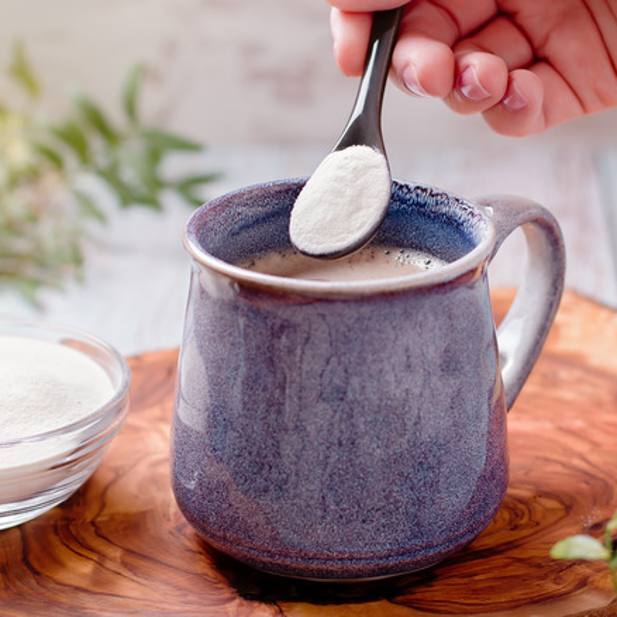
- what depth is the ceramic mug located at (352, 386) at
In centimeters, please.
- 42 cm.
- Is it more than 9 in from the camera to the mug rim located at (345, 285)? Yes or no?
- Yes.
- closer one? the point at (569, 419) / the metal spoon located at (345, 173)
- The metal spoon located at (345, 173).
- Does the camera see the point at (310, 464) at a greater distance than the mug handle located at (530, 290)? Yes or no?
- No.
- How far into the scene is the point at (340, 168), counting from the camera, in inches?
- 18 in.
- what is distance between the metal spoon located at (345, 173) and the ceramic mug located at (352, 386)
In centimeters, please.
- 7 cm.
